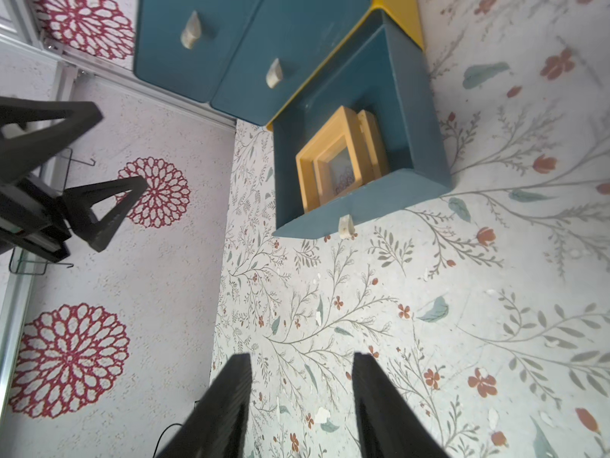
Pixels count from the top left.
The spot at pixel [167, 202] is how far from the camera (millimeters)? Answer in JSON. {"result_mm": 667}
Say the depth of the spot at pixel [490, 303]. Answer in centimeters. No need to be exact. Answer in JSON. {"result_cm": 18}
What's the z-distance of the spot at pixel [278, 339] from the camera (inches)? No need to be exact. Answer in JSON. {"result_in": 15}
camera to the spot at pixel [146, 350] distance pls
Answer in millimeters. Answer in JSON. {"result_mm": 619}
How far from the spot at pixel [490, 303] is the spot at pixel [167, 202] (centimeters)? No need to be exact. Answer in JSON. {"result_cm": 70}
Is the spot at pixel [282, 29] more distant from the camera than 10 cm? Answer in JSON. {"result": true}
